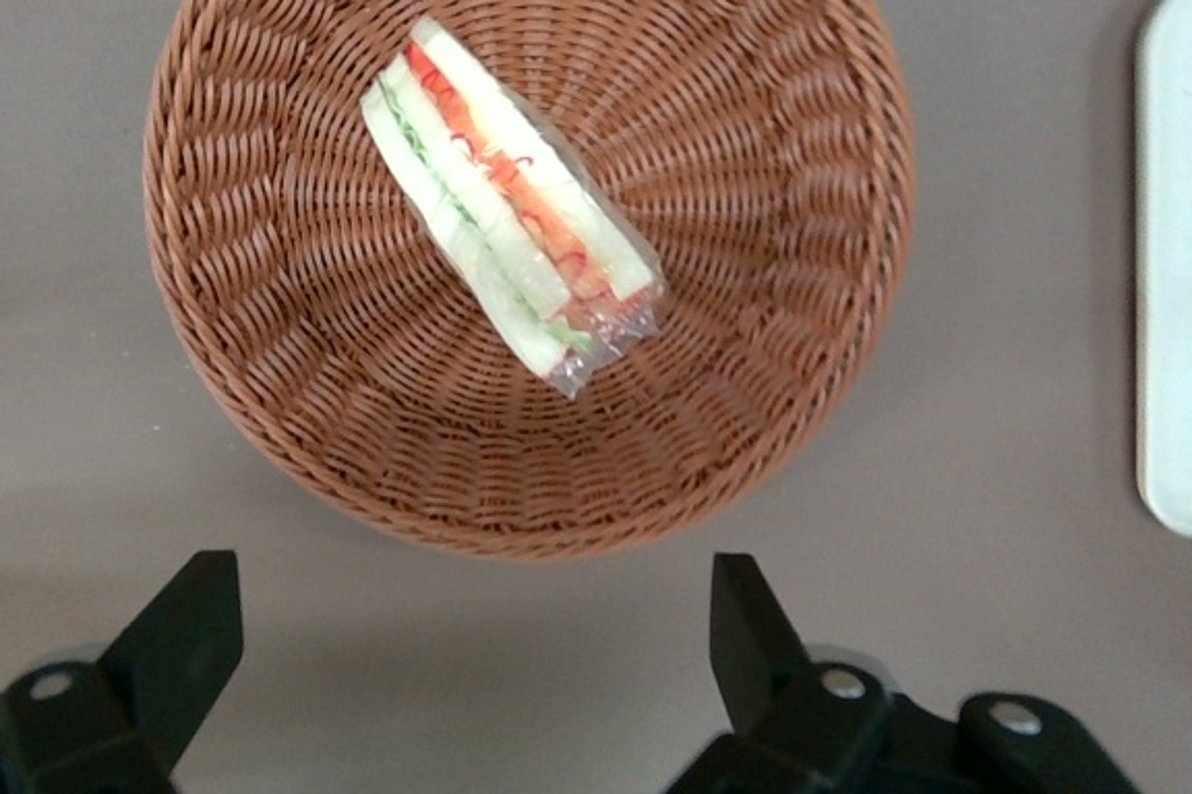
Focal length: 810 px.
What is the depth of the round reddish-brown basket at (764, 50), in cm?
30.3
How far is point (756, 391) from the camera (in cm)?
34.0
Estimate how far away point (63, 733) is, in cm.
9.5
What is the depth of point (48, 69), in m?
0.343
